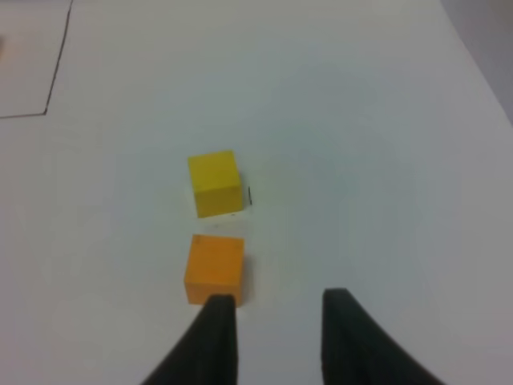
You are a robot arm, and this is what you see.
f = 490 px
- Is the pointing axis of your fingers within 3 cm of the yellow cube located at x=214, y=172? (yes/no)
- No.
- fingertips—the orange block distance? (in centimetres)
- 25.1 cm.
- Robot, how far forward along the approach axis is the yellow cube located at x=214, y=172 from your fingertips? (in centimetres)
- 29.2 cm.
